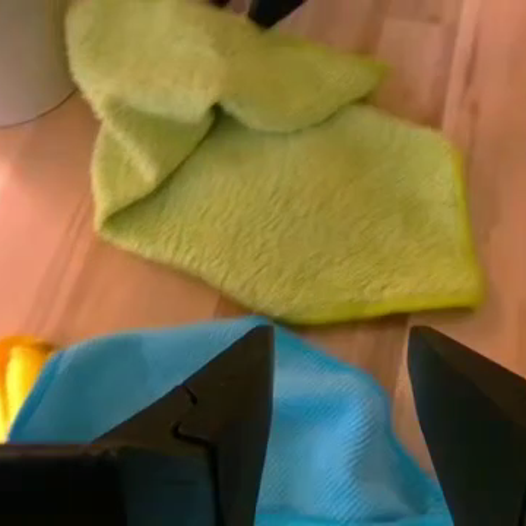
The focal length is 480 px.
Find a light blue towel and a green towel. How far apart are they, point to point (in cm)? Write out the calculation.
Light blue towel: pixel (342, 475), depth ≈ 17.7 cm
Green towel: pixel (275, 189), depth ≈ 23.9 cm
Gap in the image plane ≈ 12.1 cm
Depth gap = 23.9 − 17.7 = 6.2 cm
Distance = √(gap in the image plane² + depth gap²) = √(12.1² + 6.2²) = 13.6 cm
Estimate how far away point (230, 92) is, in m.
0.227
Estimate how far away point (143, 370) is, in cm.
19.6
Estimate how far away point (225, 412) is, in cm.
6.5
